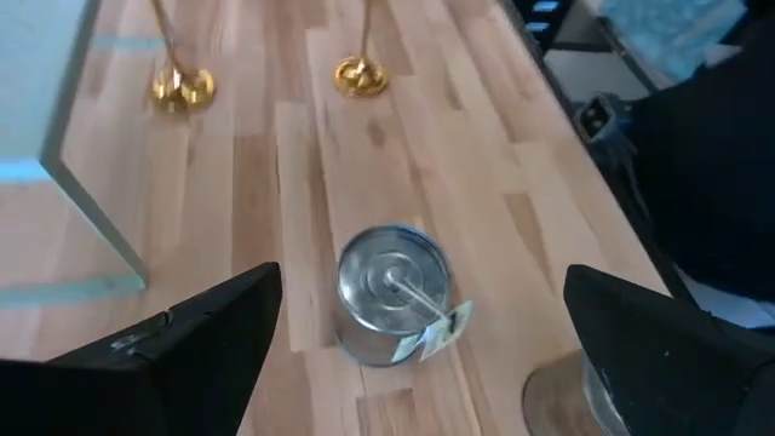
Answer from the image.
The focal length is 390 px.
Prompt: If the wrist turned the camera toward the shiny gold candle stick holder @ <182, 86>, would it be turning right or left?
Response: Left.

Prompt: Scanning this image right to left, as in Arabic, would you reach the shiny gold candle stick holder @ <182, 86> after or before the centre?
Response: After.

